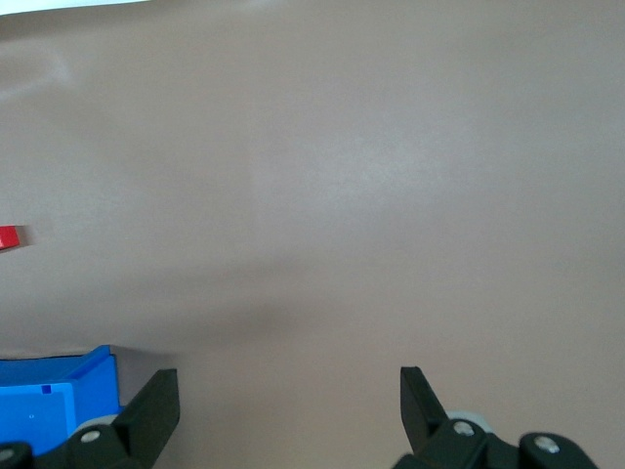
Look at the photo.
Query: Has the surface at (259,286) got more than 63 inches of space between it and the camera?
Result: No
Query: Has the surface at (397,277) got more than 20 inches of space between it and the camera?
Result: Yes
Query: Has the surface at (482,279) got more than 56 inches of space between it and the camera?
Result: No
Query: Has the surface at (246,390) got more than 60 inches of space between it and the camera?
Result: No
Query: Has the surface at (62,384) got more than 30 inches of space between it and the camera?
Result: No
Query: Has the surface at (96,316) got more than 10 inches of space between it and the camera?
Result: Yes
